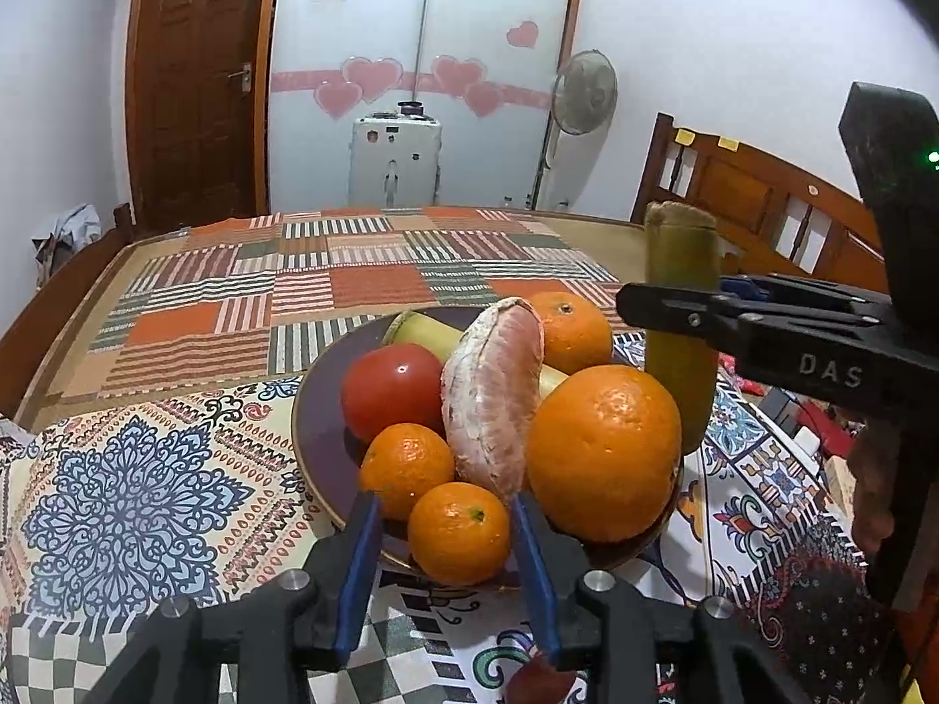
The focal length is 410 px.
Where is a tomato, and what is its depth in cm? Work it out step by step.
Pixel: (393, 385)
Edges: (341, 397), (440, 386)
Span in pixels = sqrt((440 - 341)^2 + (397 - 386)^2) = 100 px
True span: about 4.2 cm
Depth = focal length * true span / span in pixels = 410 * 4.2 / 100 = 17.2 cm
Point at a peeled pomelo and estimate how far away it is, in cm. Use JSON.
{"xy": [490, 379], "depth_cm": 15.9}
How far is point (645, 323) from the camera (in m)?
0.149
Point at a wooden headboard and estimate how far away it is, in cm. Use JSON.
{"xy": [761, 216], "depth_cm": 95.4}
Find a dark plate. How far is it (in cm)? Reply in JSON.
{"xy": [327, 451], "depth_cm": 17.1}
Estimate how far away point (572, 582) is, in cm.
7.6
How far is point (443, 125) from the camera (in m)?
1.708
